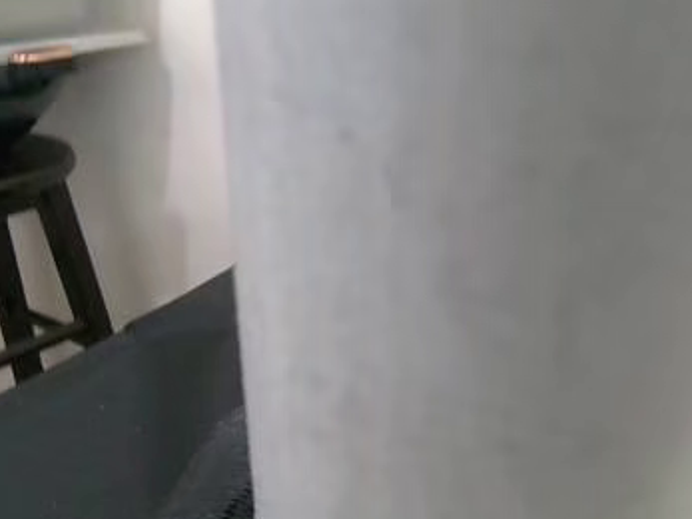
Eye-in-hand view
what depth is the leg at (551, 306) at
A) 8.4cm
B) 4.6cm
B
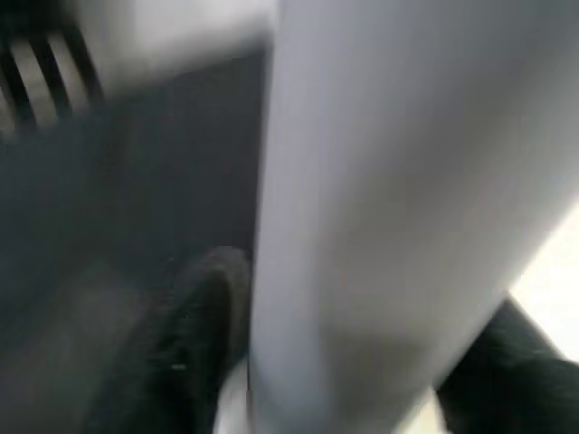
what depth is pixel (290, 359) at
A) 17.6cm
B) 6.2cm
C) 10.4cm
B
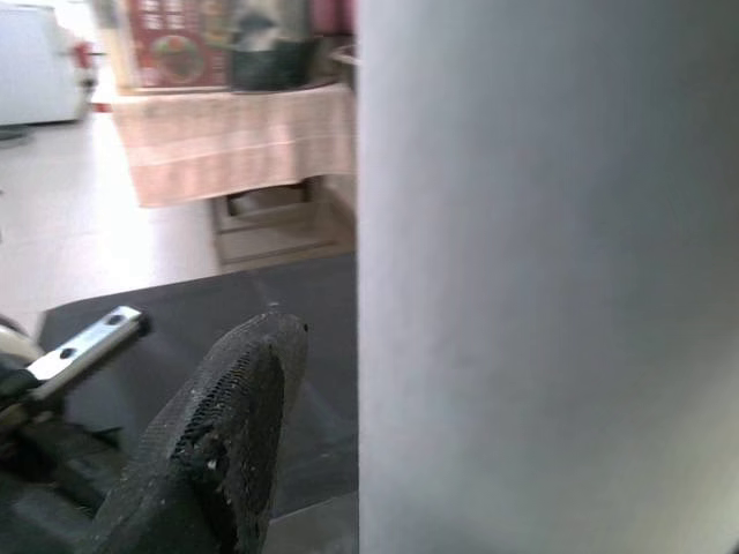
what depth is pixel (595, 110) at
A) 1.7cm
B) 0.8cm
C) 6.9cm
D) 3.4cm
D
